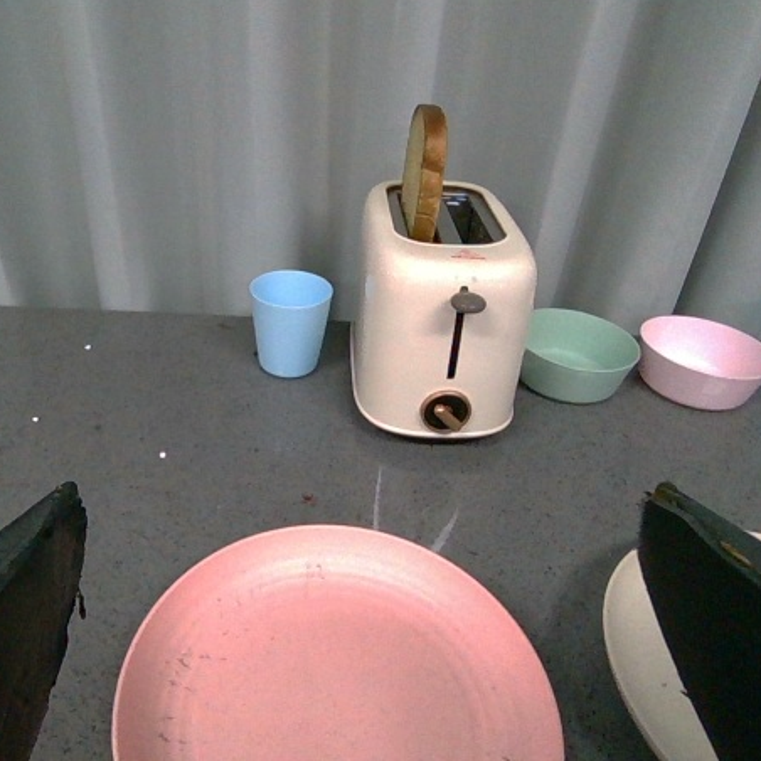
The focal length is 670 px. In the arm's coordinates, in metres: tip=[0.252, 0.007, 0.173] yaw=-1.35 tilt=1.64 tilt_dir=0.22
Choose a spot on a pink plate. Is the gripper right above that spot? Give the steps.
Pink plate: pixel (334, 650)
Going straight down, the gripper lands: below the picture
Error right in the picture ≈ 0.020 m
Error up in the picture ≈ 0.202 m
Picture right, in the arm's axes = (cos(yaw), sin(yaw)) = (cos(-1.35), sin(-1.35)) = (0.219, -0.976)
Picture up, in the arm's axes = (-sin(yaw), cos(yaw)) = (0.976, 0.219)
Move = error right × picture right + error up × picture up = 0.020 × (0.219, -0.976) + 0.202 × (0.976, 0.219) = (0.202, 0.025) m
Target = tip + move = (0.252, 0.007) + (0.202, 0.025) = (0.454, 0.032) m
Distance to move = √(0.202² + 0.025²) = 0.204 m
Lined up (within 0.02 m)? 0.204 ≥ 0.02, so no
